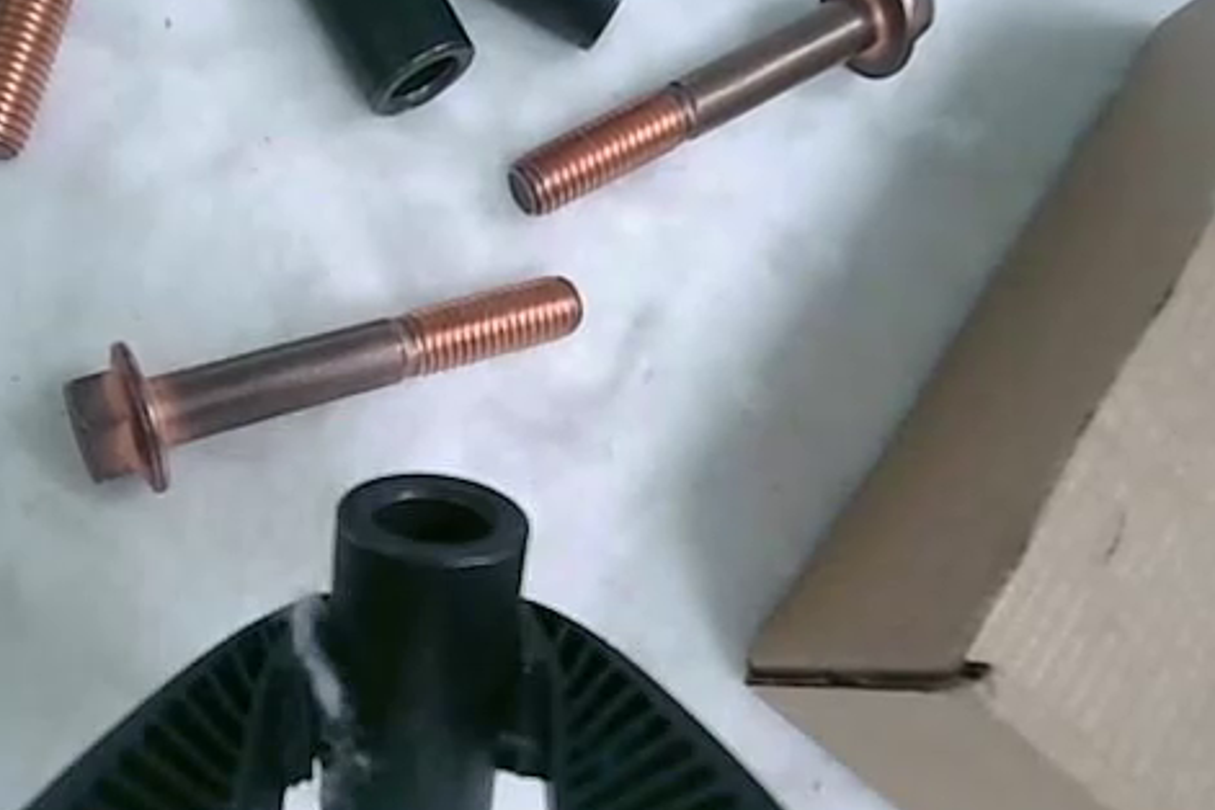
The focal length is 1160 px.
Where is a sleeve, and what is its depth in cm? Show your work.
Pixel: (429, 594)
Endpoints: (301, 663), (523, 672)
Apparent span = √((523 − 301)² + (672 − 663)²) = 222 px
Actual span ≈ 2.3 cm
Depth = focal length × actual span ÷ apparent span = 1160 × 2.3 ÷ 222 = 12.0 cm
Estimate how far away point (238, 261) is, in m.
0.172
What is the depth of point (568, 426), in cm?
18.0
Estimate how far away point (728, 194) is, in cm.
19.3
